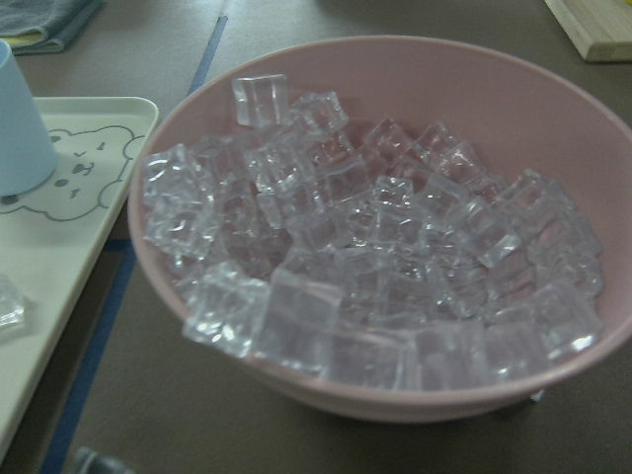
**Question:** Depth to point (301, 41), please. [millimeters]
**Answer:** about 465 millimeters

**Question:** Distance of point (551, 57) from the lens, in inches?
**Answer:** about 16.3 inches

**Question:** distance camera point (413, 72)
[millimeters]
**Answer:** about 252 millimeters

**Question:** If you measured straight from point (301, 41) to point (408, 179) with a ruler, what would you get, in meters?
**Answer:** about 0.284 meters

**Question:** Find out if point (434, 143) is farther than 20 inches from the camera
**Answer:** no

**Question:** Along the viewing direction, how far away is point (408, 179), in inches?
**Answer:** about 9.7 inches

